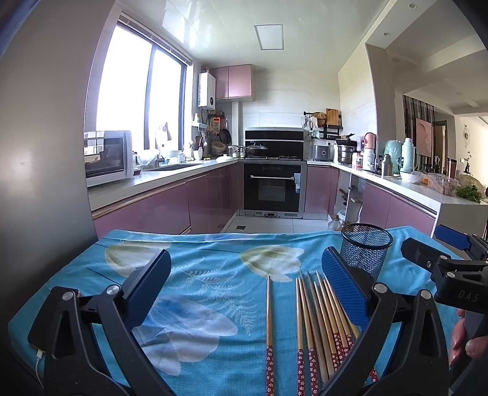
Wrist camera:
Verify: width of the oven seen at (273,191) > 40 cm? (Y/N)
Y.
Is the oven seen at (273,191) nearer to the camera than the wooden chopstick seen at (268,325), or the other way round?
Closer: the wooden chopstick
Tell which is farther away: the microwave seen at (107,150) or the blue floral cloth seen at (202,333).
The more distant is the microwave.
